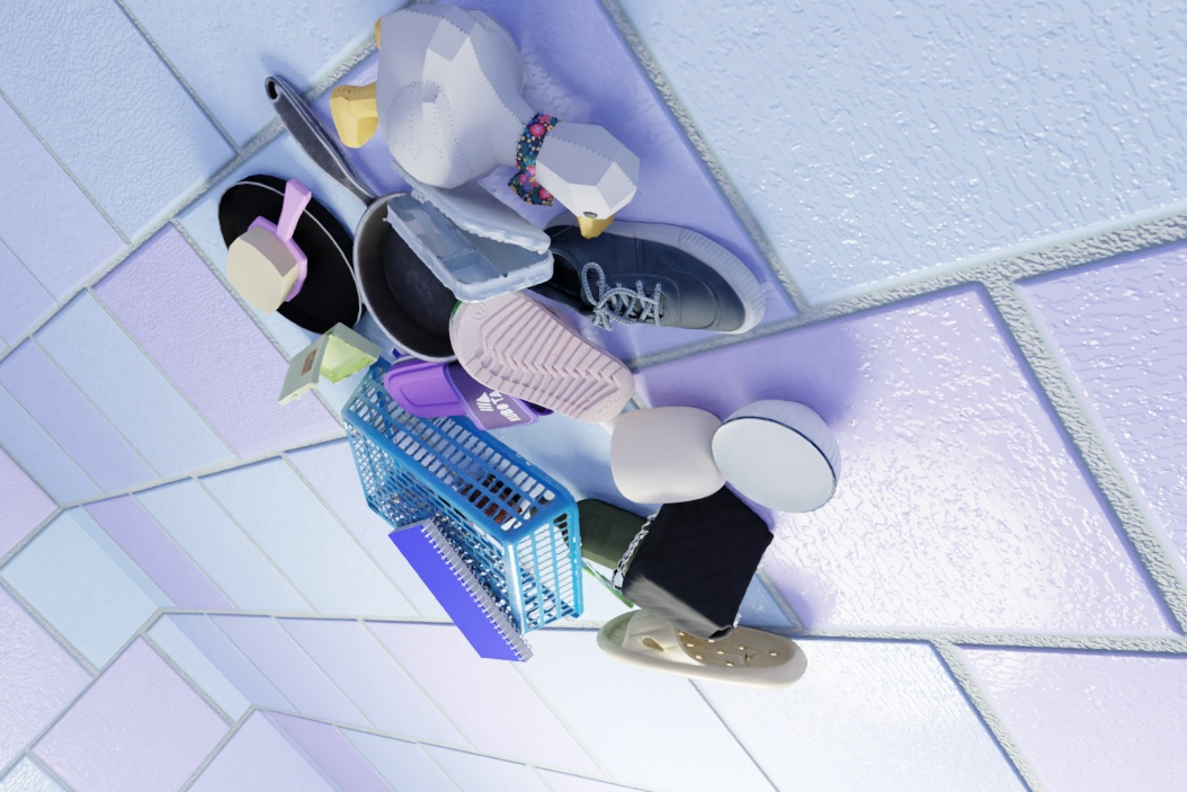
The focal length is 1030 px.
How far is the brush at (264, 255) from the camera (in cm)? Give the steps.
Edges: (311, 194), (231, 284)
Real size across the line of sight ≈ 13.9 cm
Size in pixels = √((311 − 231)² + (284 − 194)²) = 120 px
Depth = focal length × real size / size in pixels = 1030 × 13.9 / 120 = 119.3 cm
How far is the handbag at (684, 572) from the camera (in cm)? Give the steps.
Edges: (730, 489), (658, 617)
Real size across the line of sight ≈ 15.6 cm
Size in pixels = √((730 − 658)² + (617 − 489)²) = 147 px
Depth = focal length × real size / size in pixels = 1030 × 15.6 / 147 = 109.3 cm
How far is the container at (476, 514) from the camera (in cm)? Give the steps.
Edges: (341, 412), (582, 612)
Real size across the line of sight ≈ 39.5 cm
Size in pixels = √((582 − 341)² + (612 − 412)²) = 313 px
Depth = focal length × real size / size in pixels = 1030 × 39.5 / 313 = 130.0 cm
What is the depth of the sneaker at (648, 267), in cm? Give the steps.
Edges: (533, 286), (765, 307)
Real size across the line of sight ≈ 20.9 cm
Size in pixels = √((765 − 533)² + (307 − 286)²) = 233 px
Depth = focal length × real size / size in pixels = 1030 × 20.9 / 233 = 92.4 cm
